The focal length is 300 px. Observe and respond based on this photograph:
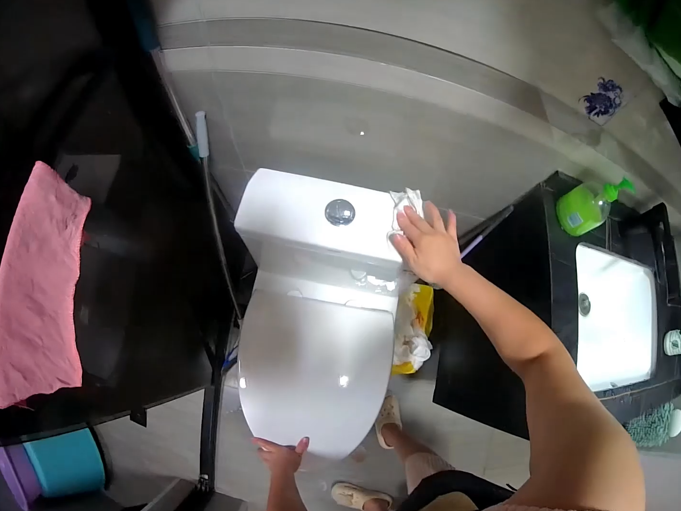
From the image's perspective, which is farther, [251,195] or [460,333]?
[460,333]

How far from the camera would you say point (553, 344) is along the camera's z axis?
31.3cm

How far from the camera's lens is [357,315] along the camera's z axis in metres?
0.747

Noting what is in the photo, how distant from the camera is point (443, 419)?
1059mm

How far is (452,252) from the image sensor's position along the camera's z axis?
0.480 meters

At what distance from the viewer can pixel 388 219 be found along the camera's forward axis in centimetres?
54.7

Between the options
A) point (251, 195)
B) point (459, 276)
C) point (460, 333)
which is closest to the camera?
point (459, 276)

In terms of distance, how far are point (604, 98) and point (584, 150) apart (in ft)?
0.481

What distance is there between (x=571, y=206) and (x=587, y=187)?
5.2 cm

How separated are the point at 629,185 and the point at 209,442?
60.01 inches

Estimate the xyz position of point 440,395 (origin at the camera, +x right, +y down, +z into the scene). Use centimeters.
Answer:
(30.2, 43.7, 80.6)

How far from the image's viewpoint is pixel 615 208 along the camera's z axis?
0.439 metres

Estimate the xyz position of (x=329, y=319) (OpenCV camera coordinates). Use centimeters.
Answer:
(-2.8, 16.2, 74.2)

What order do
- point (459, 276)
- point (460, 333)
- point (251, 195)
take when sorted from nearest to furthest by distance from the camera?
1. point (459, 276)
2. point (251, 195)
3. point (460, 333)

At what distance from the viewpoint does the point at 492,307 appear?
1.313 ft

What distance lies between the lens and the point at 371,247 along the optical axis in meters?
0.552

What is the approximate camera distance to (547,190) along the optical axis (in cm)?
46.1

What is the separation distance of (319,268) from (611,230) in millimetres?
764

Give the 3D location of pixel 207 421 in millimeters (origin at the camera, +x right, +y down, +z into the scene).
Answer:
(-559, 674, 982)

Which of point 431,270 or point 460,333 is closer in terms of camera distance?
point 431,270

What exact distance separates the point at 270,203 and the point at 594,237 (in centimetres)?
69.5

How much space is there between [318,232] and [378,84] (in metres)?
0.290
